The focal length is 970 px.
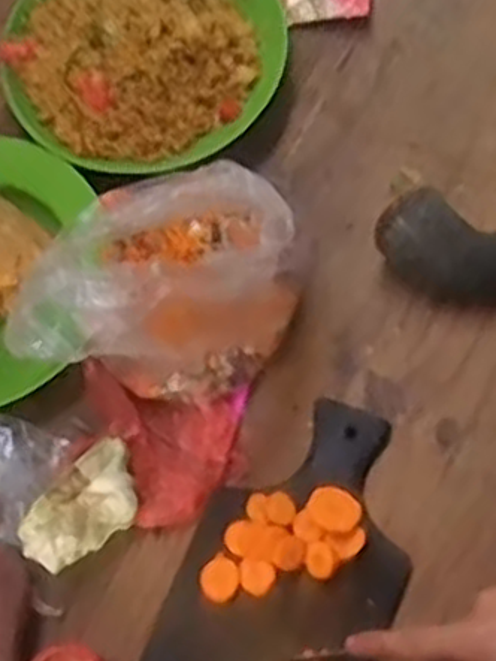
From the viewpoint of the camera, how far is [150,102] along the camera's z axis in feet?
2.521

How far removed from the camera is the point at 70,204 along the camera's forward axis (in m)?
0.765

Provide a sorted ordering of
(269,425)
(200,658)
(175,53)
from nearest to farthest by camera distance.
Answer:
(200,658) < (269,425) < (175,53)

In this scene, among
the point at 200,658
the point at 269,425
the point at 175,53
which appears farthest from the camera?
the point at 175,53

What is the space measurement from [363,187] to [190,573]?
0.335 m

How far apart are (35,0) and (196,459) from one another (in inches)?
16.29

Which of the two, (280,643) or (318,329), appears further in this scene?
(318,329)

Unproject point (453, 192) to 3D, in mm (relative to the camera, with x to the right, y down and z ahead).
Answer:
(158, -105, 763)

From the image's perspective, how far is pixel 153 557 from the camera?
0.655 metres

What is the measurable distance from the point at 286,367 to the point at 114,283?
202mm

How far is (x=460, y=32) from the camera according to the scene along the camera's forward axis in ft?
2.704

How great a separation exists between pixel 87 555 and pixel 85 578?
23 mm

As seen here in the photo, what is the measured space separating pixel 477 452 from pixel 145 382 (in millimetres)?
238

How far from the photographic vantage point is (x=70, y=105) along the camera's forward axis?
77.7cm

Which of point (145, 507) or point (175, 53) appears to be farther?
point (175, 53)

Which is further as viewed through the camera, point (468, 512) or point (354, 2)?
point (354, 2)

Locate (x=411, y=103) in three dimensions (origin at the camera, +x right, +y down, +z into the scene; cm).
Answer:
(13.0, -17.8, 79.8)

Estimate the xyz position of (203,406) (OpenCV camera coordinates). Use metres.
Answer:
(-0.032, 0.054, 0.690)

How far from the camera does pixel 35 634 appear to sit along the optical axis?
635mm

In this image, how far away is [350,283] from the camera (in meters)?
0.734

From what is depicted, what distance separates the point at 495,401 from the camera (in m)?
0.682

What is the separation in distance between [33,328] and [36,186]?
8.80 inches

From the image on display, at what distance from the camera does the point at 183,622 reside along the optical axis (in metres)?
0.619
